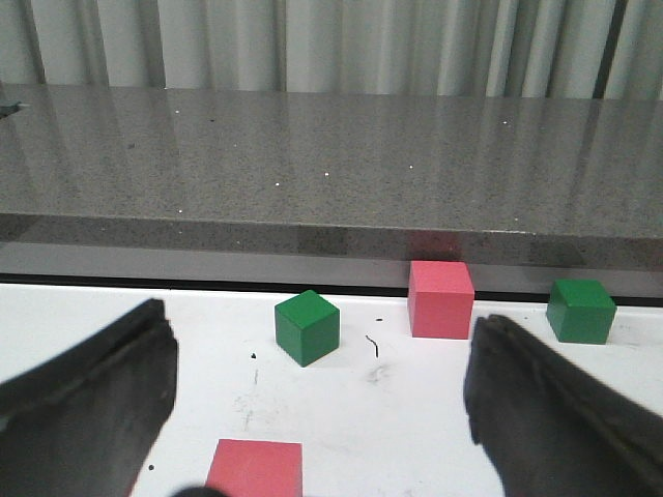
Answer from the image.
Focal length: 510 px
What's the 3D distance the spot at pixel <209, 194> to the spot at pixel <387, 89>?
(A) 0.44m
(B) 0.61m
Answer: B
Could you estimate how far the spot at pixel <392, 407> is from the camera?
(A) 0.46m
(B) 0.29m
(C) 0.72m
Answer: A
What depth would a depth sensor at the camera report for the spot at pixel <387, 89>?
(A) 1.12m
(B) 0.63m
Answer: A
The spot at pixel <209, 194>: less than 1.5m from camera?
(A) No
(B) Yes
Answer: B
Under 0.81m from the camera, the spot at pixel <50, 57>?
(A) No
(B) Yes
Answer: A
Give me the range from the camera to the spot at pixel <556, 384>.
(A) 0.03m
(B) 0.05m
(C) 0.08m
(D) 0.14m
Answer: C
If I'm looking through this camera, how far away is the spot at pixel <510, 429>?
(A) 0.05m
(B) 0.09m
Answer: B
